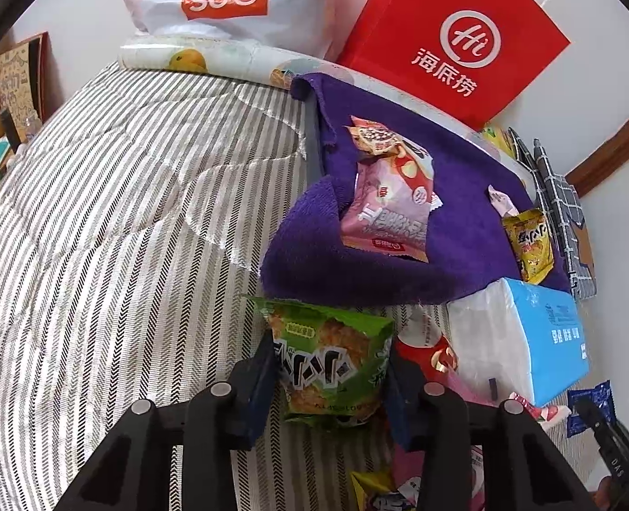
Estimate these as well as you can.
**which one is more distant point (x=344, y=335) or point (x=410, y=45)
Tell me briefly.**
Point (x=410, y=45), by depth.

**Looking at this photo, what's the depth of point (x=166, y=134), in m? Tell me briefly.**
Roughly 0.172 metres from the viewpoint.

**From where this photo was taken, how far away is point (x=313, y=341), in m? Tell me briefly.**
Somewhere near 0.093 metres.

